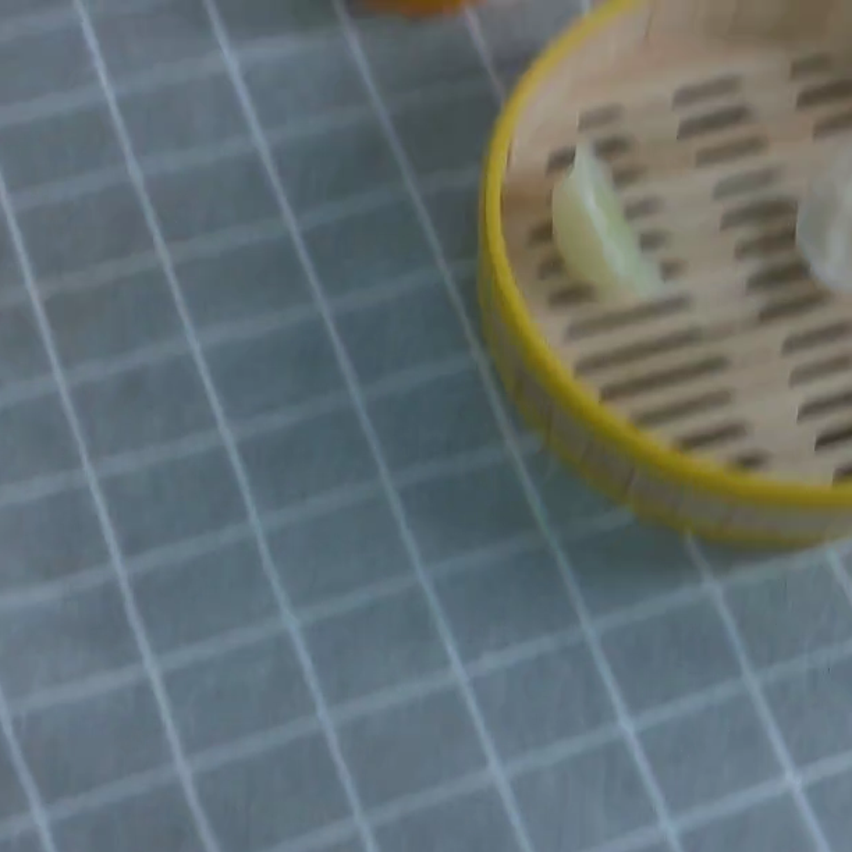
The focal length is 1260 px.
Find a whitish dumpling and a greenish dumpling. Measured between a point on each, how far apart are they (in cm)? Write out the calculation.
Whitish dumpling: pixel (842, 215), depth ~ 45.3 cm
Greenish dumpling: pixel (599, 237), depth ~ 44.2 cm
Offset in the image plane ~ 8.8 cm
Depth offset = 45.3 - 44.2 = 1.1 cm
Straight-line distance = sqrt(offset in the image plane**2 + depth offset**2) = sqrt(8.8**2 + 1.1**2) = 8.9 cm
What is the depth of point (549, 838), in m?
0.433
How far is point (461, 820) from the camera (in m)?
0.432
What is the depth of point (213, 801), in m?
0.424
